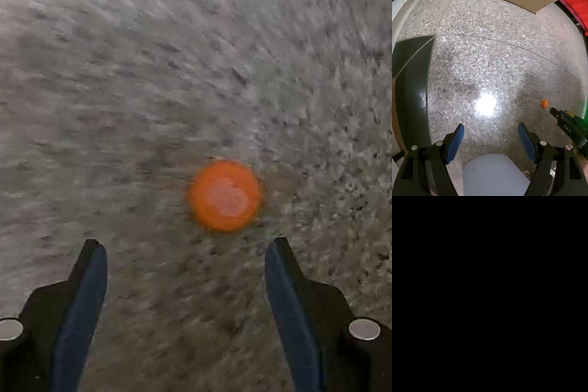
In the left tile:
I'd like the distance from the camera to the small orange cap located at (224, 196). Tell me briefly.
In camera coordinates, the small orange cap located at (224, 196) has a depth of 0.184 m.
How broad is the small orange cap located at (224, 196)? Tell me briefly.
The small orange cap located at (224, 196) has a width of 0.033 m.
